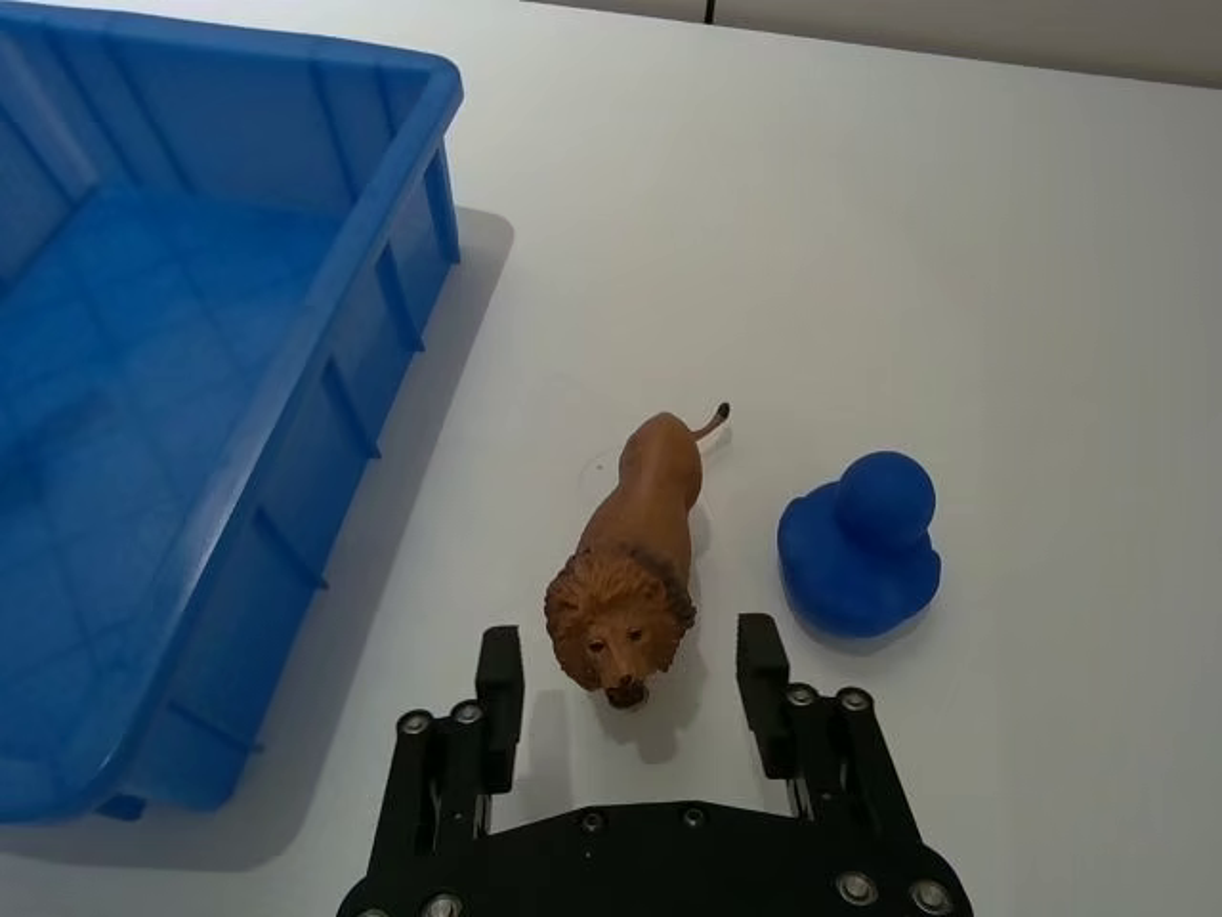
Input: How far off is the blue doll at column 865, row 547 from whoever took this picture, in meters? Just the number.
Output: 0.204
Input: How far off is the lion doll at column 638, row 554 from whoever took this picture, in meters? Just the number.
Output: 0.167
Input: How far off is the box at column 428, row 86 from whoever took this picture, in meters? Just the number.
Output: 0.239
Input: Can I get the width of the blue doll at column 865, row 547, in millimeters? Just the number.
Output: 41
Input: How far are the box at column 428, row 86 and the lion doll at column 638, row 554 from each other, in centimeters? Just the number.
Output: 17.1
